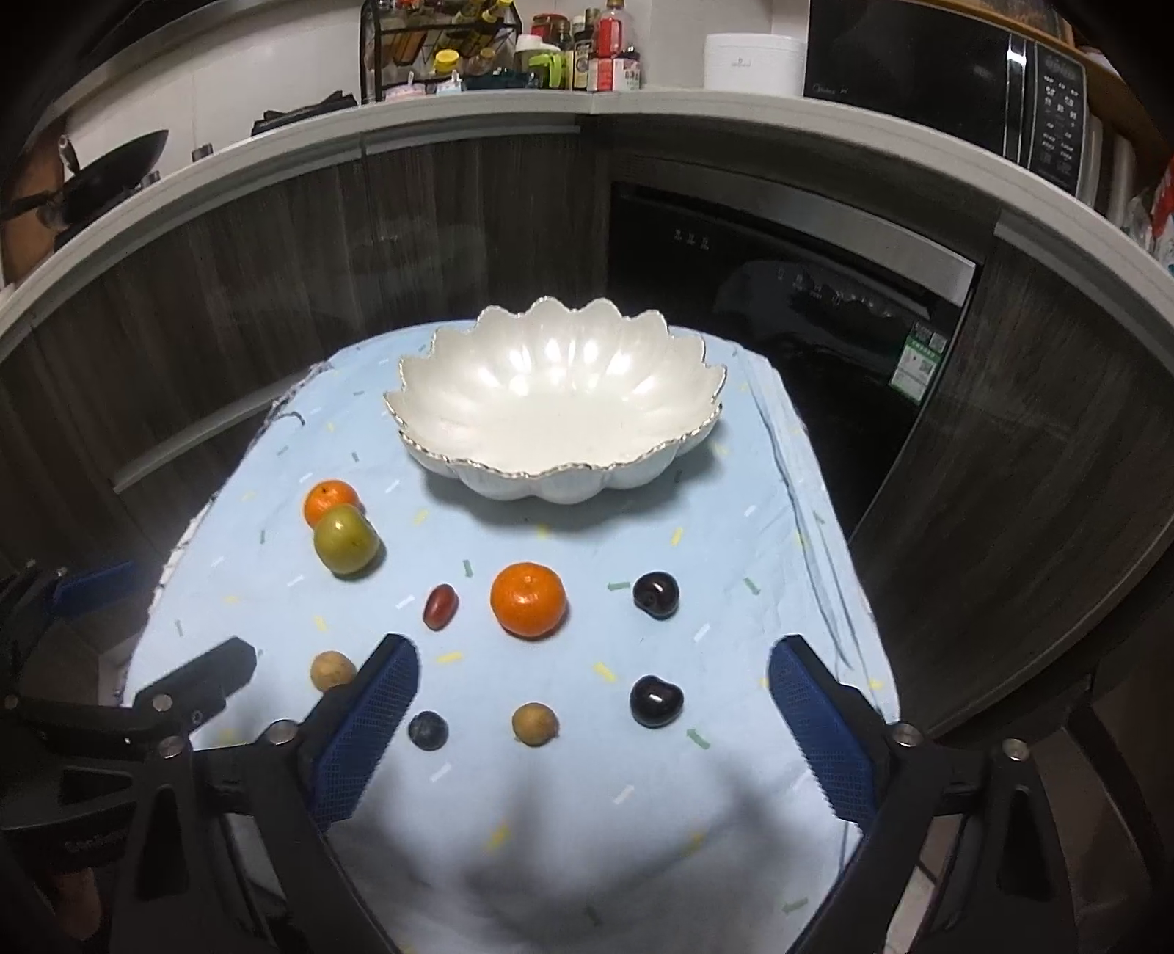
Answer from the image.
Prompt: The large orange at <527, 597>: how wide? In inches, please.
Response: ~1.8 inches

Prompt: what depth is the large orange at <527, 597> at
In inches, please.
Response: ~9.9 inches

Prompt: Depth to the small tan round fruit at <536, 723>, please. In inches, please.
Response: ~8.4 inches

